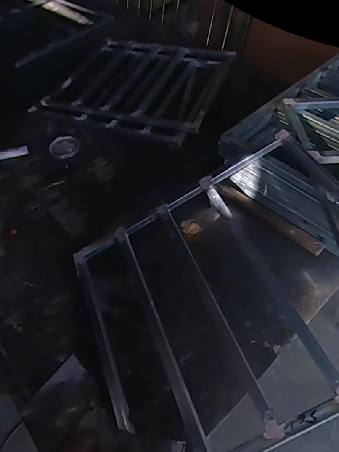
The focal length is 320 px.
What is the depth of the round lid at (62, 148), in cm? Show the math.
Opposite edges: (48, 147), (79, 147)
Physical span ≈ 9.7 cm
Apparent span = 79 − 48 = 31 px
Distance from the camera = focal length × physical span ÷ apparent span = 320 × 9.7 ÷ 31 = 100.1 cm
